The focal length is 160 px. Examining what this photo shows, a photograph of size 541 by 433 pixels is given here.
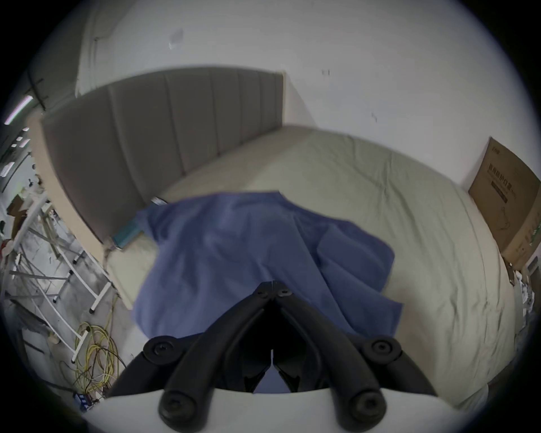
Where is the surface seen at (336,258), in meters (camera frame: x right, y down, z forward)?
(0.103, 0.065, 0.232)

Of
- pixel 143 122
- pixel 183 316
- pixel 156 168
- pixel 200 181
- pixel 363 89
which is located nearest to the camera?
pixel 183 316

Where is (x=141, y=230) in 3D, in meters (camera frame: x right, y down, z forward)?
(-0.283, 0.028, 0.276)

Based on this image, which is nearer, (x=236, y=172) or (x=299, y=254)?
(x=299, y=254)

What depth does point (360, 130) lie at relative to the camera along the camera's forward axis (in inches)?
31.63

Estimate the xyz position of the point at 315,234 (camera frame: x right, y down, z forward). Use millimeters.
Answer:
(78, 31, 272)

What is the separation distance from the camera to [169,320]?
6.22 inches

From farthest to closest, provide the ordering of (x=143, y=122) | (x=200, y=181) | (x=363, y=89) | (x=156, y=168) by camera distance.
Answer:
1. (x=363, y=89)
2. (x=200, y=181)
3. (x=156, y=168)
4. (x=143, y=122)

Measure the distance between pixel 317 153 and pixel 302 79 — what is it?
0.634 m

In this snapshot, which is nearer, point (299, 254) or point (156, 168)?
point (299, 254)

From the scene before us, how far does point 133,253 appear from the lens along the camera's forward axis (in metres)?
0.236

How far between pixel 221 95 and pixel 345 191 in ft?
1.676

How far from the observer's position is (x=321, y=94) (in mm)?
765

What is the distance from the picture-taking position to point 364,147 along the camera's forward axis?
0.684 m

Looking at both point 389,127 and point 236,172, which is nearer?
point 236,172

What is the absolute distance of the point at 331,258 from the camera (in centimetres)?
23.3

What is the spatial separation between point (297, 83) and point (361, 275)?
1.088 metres

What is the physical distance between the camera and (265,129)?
0.773 meters

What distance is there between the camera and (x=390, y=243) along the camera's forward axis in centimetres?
26.4

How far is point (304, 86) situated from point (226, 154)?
2.350ft

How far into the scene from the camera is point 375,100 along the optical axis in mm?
636

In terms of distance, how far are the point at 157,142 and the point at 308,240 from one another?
1.411 ft

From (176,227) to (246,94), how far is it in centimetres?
60.1
